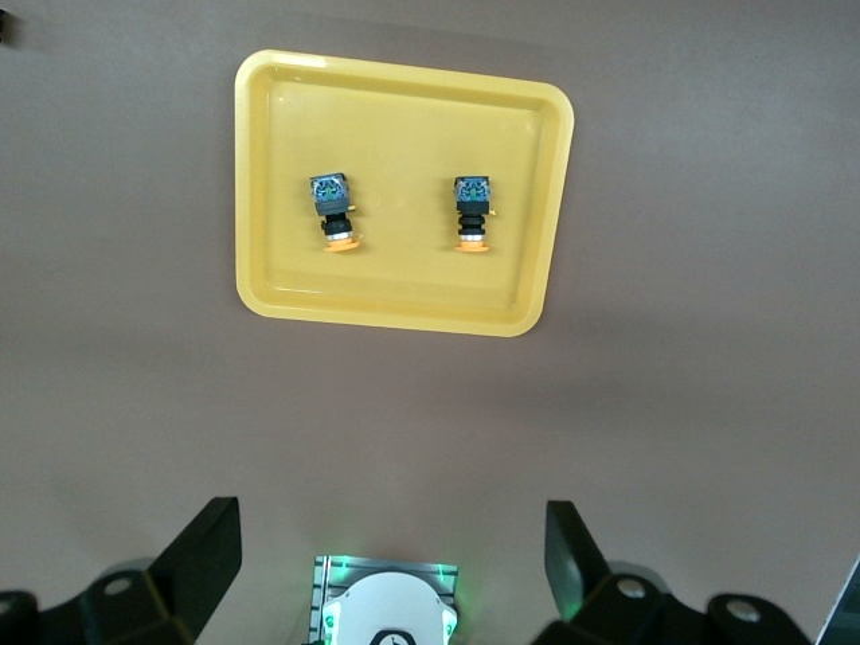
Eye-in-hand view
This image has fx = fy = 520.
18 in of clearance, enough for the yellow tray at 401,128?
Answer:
yes
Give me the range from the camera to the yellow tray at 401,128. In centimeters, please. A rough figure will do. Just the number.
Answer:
54
